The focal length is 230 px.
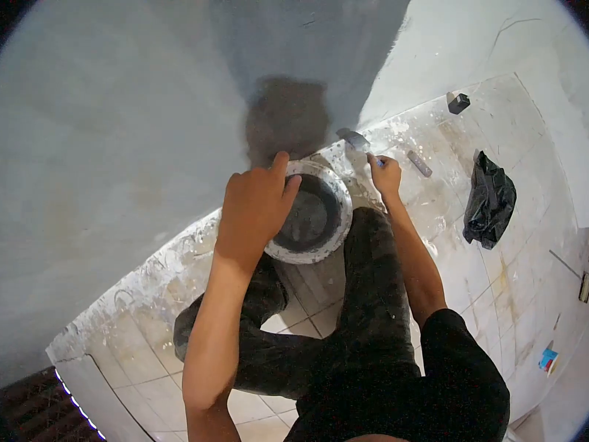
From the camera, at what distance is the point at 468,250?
74.3cm

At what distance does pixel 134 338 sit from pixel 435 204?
145.2 cm

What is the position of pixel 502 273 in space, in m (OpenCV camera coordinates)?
(0.978, 0.239, 0.704)

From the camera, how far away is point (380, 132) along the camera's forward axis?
2.620 feet

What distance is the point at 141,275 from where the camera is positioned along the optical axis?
0.806 metres

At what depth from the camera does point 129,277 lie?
0.793 meters

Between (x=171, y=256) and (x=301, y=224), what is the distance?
0.541 metres

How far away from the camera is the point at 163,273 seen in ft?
2.655

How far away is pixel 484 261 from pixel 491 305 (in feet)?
0.763

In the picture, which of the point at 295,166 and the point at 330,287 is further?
the point at 330,287

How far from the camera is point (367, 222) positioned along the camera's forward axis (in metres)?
0.583

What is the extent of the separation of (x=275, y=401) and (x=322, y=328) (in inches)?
16.78

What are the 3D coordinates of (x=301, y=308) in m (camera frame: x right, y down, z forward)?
(0.023, 0.320, 0.783)

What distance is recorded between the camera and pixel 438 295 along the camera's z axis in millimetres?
352

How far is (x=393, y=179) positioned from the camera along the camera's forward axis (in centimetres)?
49.5

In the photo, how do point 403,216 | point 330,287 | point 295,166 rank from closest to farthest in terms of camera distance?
point 403,216
point 295,166
point 330,287

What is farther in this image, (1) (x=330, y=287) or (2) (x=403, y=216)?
(1) (x=330, y=287)

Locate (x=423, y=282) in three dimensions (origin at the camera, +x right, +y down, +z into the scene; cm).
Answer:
(24.8, 11.7, 37.3)

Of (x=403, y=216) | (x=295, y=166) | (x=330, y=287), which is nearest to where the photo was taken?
(x=403, y=216)

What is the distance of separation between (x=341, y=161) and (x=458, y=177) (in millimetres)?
525

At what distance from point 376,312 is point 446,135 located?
802mm

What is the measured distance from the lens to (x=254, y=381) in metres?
0.335
